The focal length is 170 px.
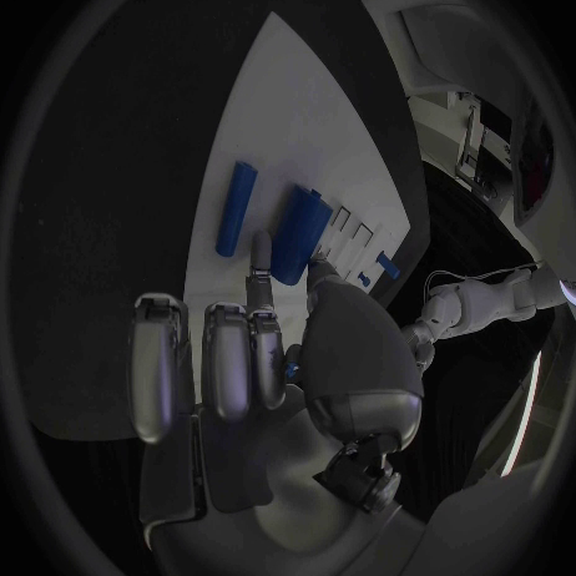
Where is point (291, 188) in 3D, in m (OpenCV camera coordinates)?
(0.003, -0.060, 0.119)

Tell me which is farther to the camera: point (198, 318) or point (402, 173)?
point (402, 173)

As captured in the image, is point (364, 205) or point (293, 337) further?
point (293, 337)

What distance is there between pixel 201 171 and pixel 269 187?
4.7 centimetres

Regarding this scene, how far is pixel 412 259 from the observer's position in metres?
0.482

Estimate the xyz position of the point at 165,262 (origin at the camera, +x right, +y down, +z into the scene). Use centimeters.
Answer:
(-8.7, -1.5, 10.1)

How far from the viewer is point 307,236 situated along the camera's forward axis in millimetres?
117

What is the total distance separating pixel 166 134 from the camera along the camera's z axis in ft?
0.199

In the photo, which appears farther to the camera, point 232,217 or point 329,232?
point 329,232

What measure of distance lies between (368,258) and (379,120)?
16.9 cm

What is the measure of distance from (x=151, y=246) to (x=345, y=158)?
0.539ft

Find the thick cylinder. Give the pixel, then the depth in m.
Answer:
[298, 235], 0.116 m

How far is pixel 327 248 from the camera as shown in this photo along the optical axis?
171 millimetres

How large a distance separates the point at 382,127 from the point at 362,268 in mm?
174

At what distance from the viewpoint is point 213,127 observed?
71 millimetres

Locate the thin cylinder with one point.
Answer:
(236, 207)

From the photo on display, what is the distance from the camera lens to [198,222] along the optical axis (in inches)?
3.75

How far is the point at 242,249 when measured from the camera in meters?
0.125

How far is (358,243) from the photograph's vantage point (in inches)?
7.41
